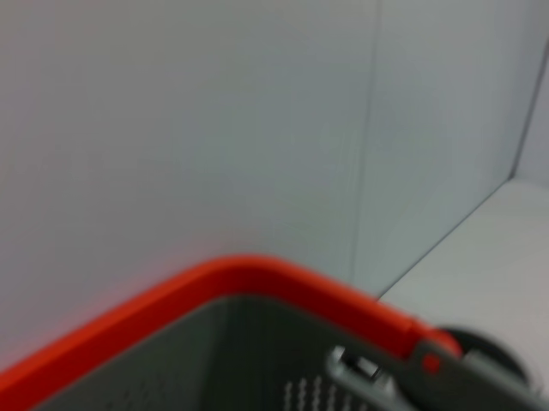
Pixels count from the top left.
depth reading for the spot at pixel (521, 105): 62.8 cm.
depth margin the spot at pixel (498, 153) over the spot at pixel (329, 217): 23.9 cm.
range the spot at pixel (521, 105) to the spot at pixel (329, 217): 36.7 cm.
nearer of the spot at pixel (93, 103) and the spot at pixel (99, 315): The spot at pixel (93, 103).
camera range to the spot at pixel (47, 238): 22.8 cm.
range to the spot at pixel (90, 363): 25.6 cm.
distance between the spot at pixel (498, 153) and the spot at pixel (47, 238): 55.7 cm.
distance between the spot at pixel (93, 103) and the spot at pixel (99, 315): 10.8 cm.
